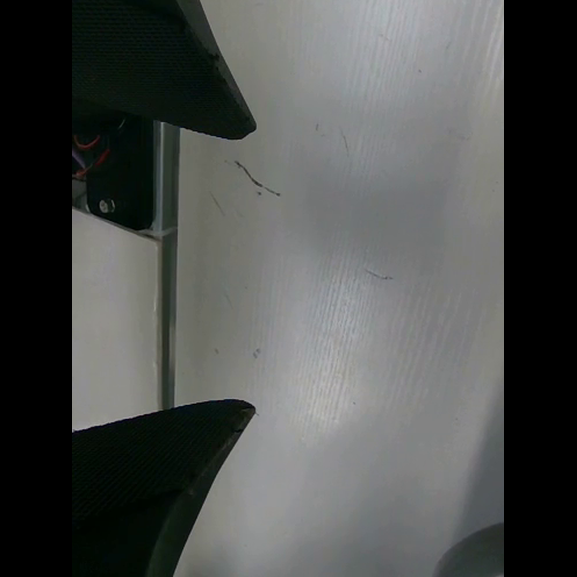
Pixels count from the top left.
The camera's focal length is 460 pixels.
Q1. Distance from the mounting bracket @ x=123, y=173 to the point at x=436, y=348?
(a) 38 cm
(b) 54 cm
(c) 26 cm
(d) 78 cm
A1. (c)

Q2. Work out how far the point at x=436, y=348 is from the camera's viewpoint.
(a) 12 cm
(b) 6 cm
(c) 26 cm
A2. (c)

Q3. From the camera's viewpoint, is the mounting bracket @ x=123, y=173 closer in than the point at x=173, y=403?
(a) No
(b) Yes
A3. (b)

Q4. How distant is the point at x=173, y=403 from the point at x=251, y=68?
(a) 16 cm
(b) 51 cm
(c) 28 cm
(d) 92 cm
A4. (c)

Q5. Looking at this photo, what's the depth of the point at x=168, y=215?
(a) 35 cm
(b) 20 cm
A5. (a)

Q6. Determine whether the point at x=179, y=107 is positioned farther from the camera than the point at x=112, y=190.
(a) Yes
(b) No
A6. (b)

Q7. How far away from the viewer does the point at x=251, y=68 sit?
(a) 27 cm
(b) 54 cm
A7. (a)

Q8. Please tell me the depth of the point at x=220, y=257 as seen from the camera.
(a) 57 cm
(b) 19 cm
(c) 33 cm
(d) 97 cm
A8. (c)

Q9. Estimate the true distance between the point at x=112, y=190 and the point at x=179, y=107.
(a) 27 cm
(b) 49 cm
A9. (a)

